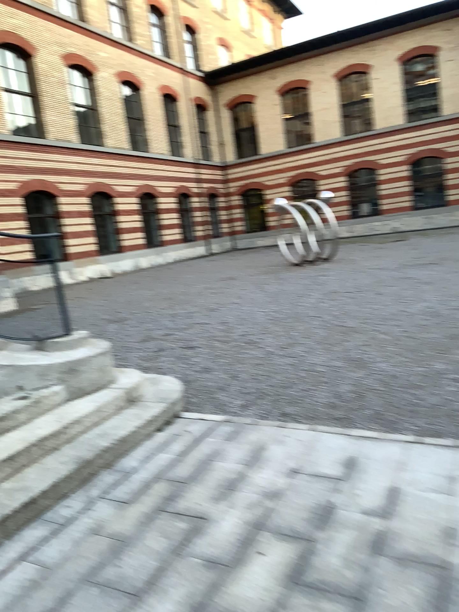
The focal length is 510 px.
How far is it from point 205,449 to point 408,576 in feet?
5.44

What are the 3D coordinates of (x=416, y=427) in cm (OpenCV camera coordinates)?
(132, 91, 358)

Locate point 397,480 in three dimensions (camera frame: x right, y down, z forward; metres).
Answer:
(0.96, 1.03, 2.89)

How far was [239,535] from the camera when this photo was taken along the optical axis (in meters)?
2.53

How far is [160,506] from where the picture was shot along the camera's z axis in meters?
2.88

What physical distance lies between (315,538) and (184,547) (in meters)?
0.64

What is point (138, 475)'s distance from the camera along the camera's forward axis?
3236 mm

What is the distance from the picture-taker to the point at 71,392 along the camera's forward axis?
3969 mm

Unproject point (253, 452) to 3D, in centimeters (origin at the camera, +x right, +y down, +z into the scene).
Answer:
(17, 103, 342)

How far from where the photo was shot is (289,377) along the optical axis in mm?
4875

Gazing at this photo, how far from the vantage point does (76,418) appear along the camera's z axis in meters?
3.62

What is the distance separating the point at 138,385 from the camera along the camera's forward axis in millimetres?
4309

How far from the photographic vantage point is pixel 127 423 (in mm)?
3785

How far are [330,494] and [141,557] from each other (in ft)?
3.47

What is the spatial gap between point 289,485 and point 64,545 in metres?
1.26

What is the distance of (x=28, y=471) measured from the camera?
3139 millimetres
